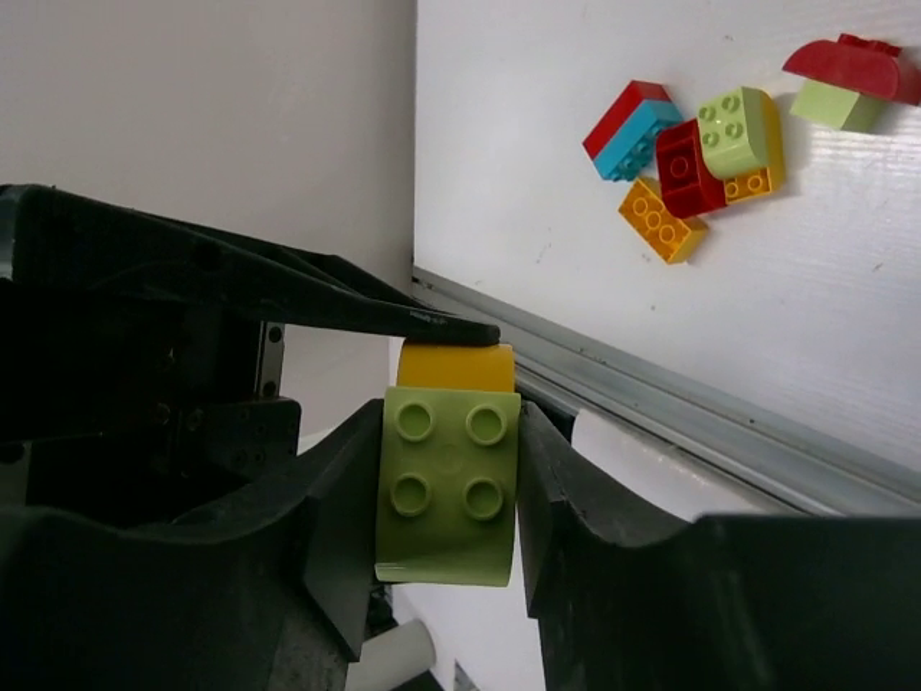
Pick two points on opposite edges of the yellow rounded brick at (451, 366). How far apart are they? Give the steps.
True span ~ 3.2 cm
Endpoints: (399, 366), (514, 368)
Span in pixels = sqrt((514 - 399)**2 + (368 - 366)**2) = 115 px
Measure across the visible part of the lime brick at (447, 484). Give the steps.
True span ~ 4.4 cm
Endpoints: (442, 582), (452, 391)
Span in pixels = sqrt((452 - 442)**2 + (582 - 391)**2) = 191 px
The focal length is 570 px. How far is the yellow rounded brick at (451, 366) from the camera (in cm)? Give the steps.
Depth = focal length * true span / span in pixels = 570 * 3.2 / 115 = 15.9 cm
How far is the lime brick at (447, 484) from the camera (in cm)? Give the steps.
Depth = focal length * true span / span in pixels = 570 * 4.4 / 191 = 13.1 cm
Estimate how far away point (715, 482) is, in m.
0.429
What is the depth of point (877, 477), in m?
0.342
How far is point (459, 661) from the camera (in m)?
0.842
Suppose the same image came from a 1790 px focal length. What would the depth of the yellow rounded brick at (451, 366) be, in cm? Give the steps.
Depth = focal length * true span / span in pixels = 1790 * 3.2 / 115 = 49.8 cm
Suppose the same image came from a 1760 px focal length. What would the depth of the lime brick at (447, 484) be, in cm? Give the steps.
Depth = focal length * true span / span in pixels = 1760 * 4.4 / 191 = 40.5 cm
